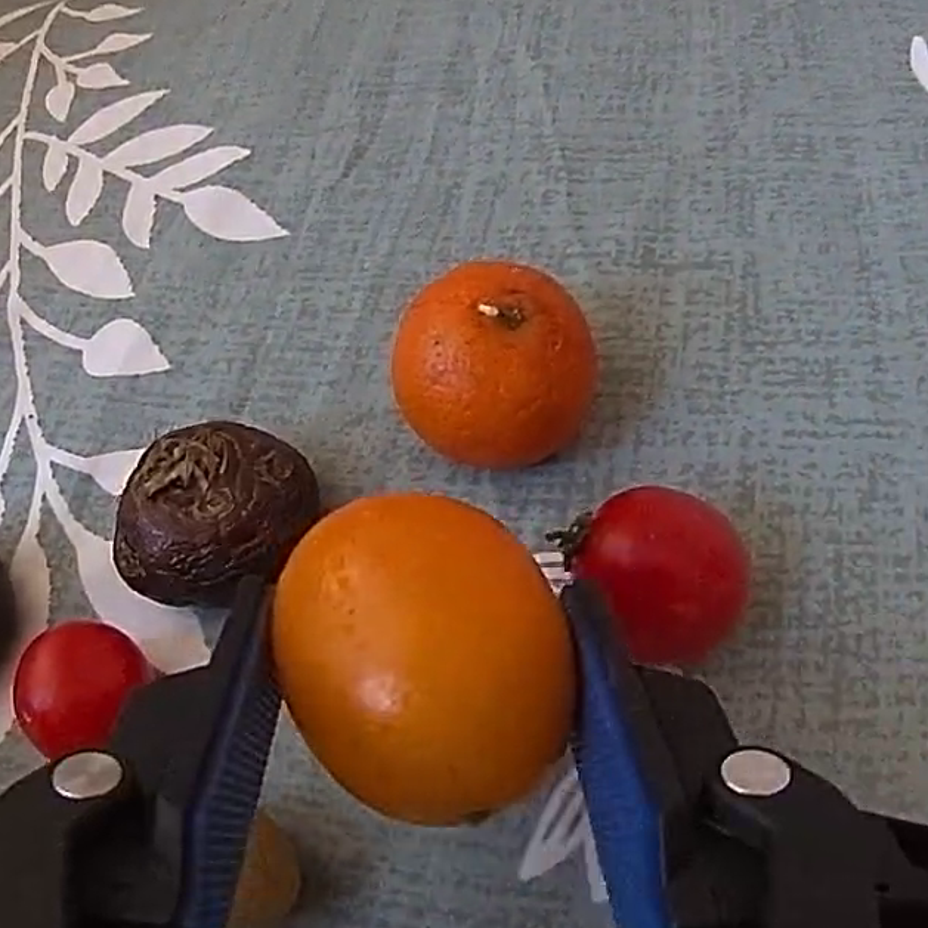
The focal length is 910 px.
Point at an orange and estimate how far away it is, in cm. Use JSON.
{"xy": [426, 673], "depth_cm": 9.9}
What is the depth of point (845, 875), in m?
0.062
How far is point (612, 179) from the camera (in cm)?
22.2
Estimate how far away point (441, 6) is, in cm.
29.1
